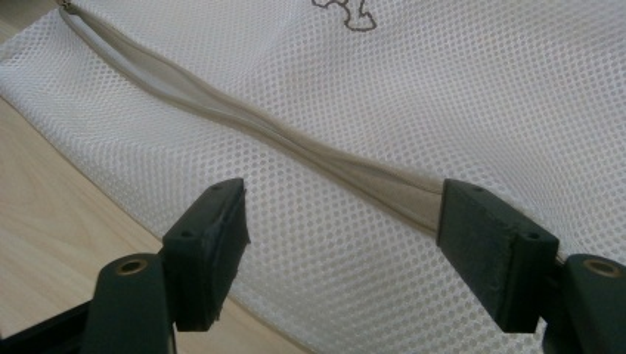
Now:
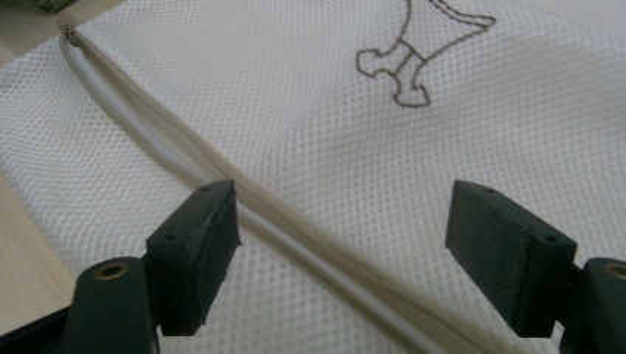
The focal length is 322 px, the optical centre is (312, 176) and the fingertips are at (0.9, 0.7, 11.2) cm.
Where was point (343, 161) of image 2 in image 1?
[310, 77]
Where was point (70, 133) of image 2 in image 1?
[78, 82]
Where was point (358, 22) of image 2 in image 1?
out of view
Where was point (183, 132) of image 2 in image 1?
[175, 70]
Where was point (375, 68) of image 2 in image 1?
[327, 1]
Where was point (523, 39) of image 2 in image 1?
out of view
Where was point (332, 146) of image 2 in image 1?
[299, 66]
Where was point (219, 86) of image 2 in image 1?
[199, 30]
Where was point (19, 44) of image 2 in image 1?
[19, 20]
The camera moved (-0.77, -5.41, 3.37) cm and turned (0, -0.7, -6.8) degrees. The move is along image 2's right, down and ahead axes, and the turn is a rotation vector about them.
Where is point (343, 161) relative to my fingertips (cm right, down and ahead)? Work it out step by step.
Match in image 1: (310, 77)
Lens distortion: small
With the camera's turn undone = (310, 77) rotated by (0, 0.7, 6.8) degrees = (326, 78)
Disparity in y = 78 - 161 = -83 px
Pixels from centre = 78 - 176 = -98 px
Depth = (focal length * move down - pixels from centre * move ahead) / disparity = (322 * (-5.41) - (-98) * 3.37) / (-83) = (-1742.02 - (-330.26)) / (-83) = -1411.76 / (-83) = 17.0 cm
Right of the camera = (x - centre x) * depth / focal length = (343 - 312) * 17.0 / 322 = 1.6 cm
Down from the camera = (y - centre y) * depth / focal length = (161 - 176) * 17.0 / 322 = -0.8 cm
From the fingertips = (right, down, depth) - fingertips = (1.6, -0.8, 17.0) - (0.9, 0.7, 11.2) = (0.7, -1.5, 5.8) cm
Between the fingers? no
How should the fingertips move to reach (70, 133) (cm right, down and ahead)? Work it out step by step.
Match in image 1: (78, 82)
Lens distortion: small
With the camera's turn undone = (78, 82) rotated by (0, 0.7, 6.8) degrees = (97, 56)
Disparity in y = 56 - 133 = -77 px
Pixels from centre = 56 - 176 = -120 px
Depth = (focal length * move down - pixels from centre * move ahead) / disparity = (322 * (-5.41) - (-120) * 3.37) / (-77) = (-1742.02 - (-404.4)) / (-77) = -1337.62 / (-77) = 17.4 cm
Right of the camera = (x - centre x) * depth / focal length = (70 - 312) * 17.4 / 322 = -13.1 cm
Down from the camera = (y - centre y) * depth / focal length = (133 - 176) * 17.4 / 322 = -2.3 cm
From the fingertips = (right, down, depth) - fingertips = (-13.1, -2.3, 17.4) - (0.9, 0.7, 11.2) = (-14.0, -3.0, 6.2) cm
Between the fingers? no
